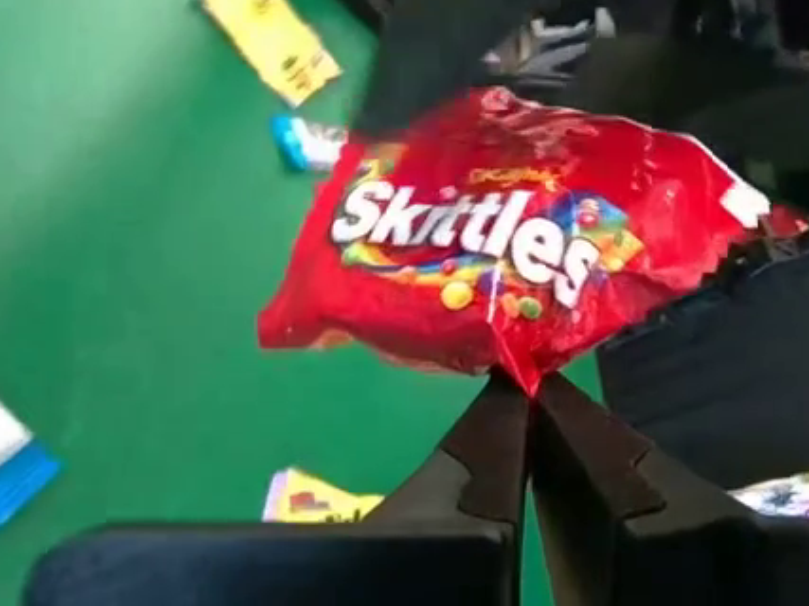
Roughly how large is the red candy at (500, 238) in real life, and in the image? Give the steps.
Actual size ≈ 7.9 cm
Edge pixels: (315, 206), (705, 274)
Size in pixels = √((705 − 315)² + (274 − 206)²) = 396 px
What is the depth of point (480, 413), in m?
0.086
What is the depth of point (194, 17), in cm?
32.3
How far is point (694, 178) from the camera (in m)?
0.108
